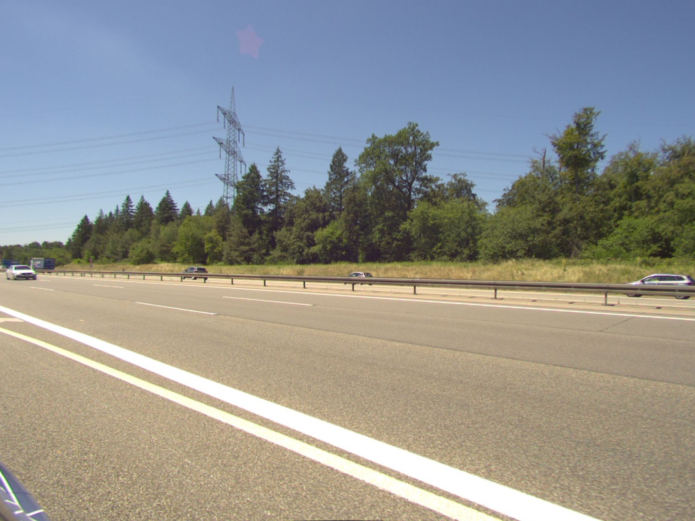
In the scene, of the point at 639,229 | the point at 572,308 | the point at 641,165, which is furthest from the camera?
the point at 641,165

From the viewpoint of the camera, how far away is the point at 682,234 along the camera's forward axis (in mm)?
53041

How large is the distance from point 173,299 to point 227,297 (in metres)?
2.20

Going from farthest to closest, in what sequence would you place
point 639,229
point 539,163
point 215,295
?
point 539,163
point 639,229
point 215,295

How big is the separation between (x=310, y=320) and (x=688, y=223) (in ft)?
184

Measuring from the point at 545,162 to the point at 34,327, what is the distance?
276 feet

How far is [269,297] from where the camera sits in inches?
756

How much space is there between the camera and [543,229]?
56.6 meters

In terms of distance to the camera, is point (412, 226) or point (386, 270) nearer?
point (386, 270)

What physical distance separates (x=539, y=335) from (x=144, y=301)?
1487 centimetres

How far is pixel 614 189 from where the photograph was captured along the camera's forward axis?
73.3m

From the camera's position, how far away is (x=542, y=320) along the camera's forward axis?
10.9m

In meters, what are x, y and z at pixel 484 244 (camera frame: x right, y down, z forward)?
(18.39, -2.04, 58.05)

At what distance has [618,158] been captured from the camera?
71756 millimetres

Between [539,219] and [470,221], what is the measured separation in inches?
530

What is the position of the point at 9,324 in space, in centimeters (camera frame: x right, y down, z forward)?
(-846, 156, 1078)

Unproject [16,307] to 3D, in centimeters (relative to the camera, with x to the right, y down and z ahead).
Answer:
(-1197, 163, 1555)

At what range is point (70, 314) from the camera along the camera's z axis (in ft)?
43.0

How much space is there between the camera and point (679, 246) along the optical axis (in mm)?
49122

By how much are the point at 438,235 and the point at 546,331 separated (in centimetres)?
6167

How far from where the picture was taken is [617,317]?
451 inches

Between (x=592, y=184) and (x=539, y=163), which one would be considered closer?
(x=592, y=184)

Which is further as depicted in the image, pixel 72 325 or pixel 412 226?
pixel 412 226
